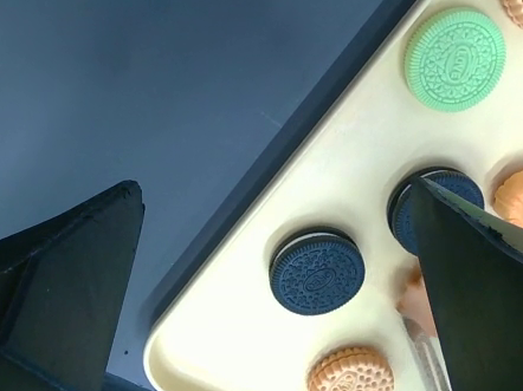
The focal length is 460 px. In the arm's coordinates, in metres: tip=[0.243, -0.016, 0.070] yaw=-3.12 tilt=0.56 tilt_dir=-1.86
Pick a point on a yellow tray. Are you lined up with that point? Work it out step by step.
Yellow tray: pixel (226, 351)
Where the gripper would land: (251, 131)
Gap right in the image ≈ -0.017 m
Gap up in the image ≈ -0.124 m
Image right, in the arm's axes = (cos(yaw), sin(yaw)) = (cos(-3.12), sin(-3.12)) = (-1.000, -0.022)
Image up, in the arm's axes = (-sin(yaw), cos(yaw)) = (0.022, -1.000)
Move = gap right × image right + gap up × image up = -0.017 × (-1.000, -0.022) + (-0.124) × (0.022, -1.000) = (0.014, 0.124) m
Target = tip + move = (0.243, -0.016) + (0.014, 0.124) = (0.257, 0.108) m
Distance to move = √(0.014² + 0.124²) = 0.125 m
Lined up (within 0.02 m)? 0.125 ≥ 0.02, so no
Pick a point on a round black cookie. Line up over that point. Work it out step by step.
Round black cookie: pixel (318, 266)
Where the gripper would land: (251, 131)
Gap right in the image ≈ 0.029 m
Gap up in the image ≈ -0.065 m
Image right, in the arm's axes = (cos(yaw), sin(yaw)) = (cos(-3.12), sin(-3.12)) = (-1.000, -0.022)
Image up, in the arm's axes = (-sin(yaw), cos(yaw)) = (0.022, -1.000)
Move = gap right × image right + gap up × image up = 0.029 × (-1.000, -0.022) + (-0.065) × (0.022, -1.000) = (-0.030, 0.064) m
Target = tip + move = (0.243, -0.016) + (-0.030, 0.064) = (0.213, 0.048) m
Distance to move = √((-0.030)² + 0.064²) = 0.071 m
Already lined up (within 0.02 m)? 0.071 ≥ 0.02, so no
